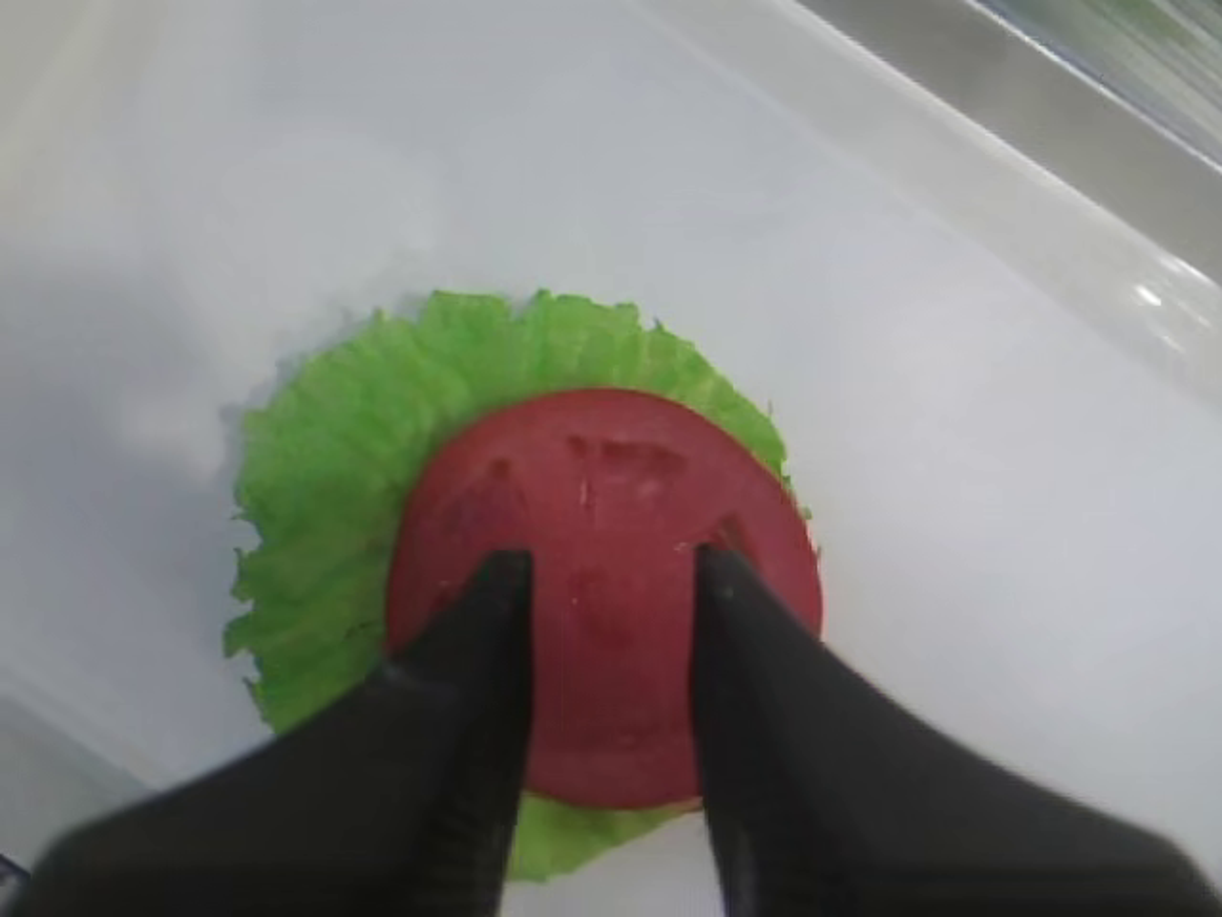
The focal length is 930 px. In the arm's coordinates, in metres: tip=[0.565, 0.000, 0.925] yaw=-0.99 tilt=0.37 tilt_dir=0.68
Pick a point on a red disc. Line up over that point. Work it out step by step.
Red disc: pixel (602, 497)
Spot straight below the gripper: (623, 557)
Gap right in the picture ≈ -0.005 m
Gap up in the picture ≈ 0.011 m
Picture right, in the arm's axes = (cos(yaw), sin(yaw)) = (cos(-0.99), sin(-0.99)) = (0.549, -0.836)
Picture up, in the arm's axes = (-sin(yaw), cos(yaw)) = (0.836, 0.549)
Move = gap right * picture right + gap up * picture up = -0.005 * (0.549, -0.836) + 0.011 * (0.836, 0.549) = (0.006, 0.010) m
Target = tip + move = (0.565, 0.000) + (0.006, 0.010) = (0.571, 0.010) m
Distance to move = sqrt(0.006^2 + 0.010^2) = 0.012 m
Already lined up (within 0.02 m)? 0.012 < 0.02, so yes
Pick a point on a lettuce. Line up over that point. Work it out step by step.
Lettuce: pixel (314, 486)
Spot straight below the gripper: (623, 557)
Gap right in the picture ≈ -0.062 m
Gap up in the picture ≈ 0.012 m
Picture right, in the arm's axes = (cos(yaw), sin(yaw)) = (cos(-0.99), sin(-0.99)) = (0.549, -0.836)
Picture up, in the arm's axes = (-sin(yaw), cos(yaw)) = (0.836, 0.549)
Move = gap right * picture right + gap up * picture up = -0.062 * (0.549, -0.836) + 0.012 * (0.836, 0.549) = (-0.024, 0.058) m
Target = tip + move = (0.565, 0.000) + (-0.024, 0.058) = (0.541, 0.058) m
Distance to move = sqrt((-0.024)^2 + 0.058^2) = 0.063 m
Already lined up (within 0.02 m)? 0.063 >= 0.02, so no
